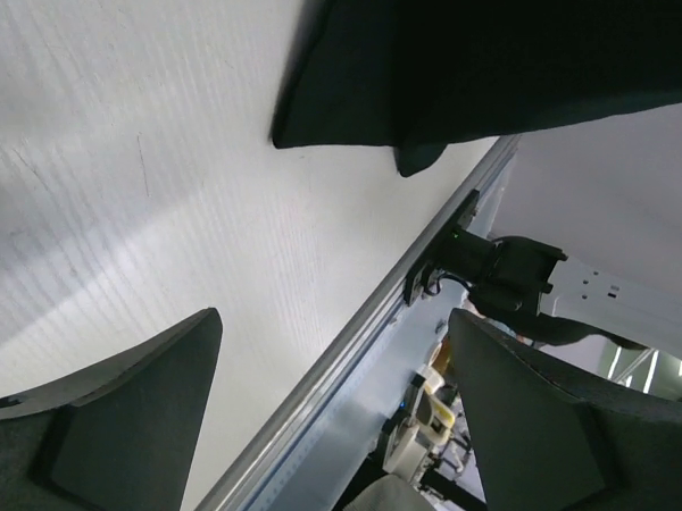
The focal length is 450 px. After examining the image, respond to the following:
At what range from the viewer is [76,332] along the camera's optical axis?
0.536 feet

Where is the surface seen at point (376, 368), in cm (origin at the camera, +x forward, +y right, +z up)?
(63.1, 5.1, -16.1)

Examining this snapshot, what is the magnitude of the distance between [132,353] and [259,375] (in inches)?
9.03

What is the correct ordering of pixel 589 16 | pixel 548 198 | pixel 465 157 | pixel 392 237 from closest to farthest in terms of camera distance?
pixel 589 16 < pixel 392 237 < pixel 465 157 < pixel 548 198

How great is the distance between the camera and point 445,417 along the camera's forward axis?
2.79m

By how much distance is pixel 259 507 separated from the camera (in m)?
0.45

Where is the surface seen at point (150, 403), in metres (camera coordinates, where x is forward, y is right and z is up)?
(0.095, -0.041, -0.032)

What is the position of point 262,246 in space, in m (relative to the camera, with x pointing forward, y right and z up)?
(0.249, -0.044, 0.005)

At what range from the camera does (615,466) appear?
0.198ft

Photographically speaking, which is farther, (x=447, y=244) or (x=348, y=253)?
(x=447, y=244)

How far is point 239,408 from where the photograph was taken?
0.32 meters

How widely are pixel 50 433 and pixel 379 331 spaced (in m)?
0.49

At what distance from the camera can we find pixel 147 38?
0.14 meters

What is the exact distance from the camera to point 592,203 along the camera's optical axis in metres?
0.79

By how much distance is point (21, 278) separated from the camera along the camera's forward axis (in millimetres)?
136

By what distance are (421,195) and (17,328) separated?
373 millimetres

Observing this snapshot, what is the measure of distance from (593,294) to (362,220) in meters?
0.32

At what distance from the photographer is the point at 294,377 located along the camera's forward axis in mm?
386

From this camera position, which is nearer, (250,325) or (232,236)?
(232,236)

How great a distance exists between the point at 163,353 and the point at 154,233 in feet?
0.28

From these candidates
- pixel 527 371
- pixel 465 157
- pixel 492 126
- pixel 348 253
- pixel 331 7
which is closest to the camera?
pixel 527 371

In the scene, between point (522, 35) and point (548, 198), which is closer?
point (522, 35)

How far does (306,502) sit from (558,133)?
2.327 ft
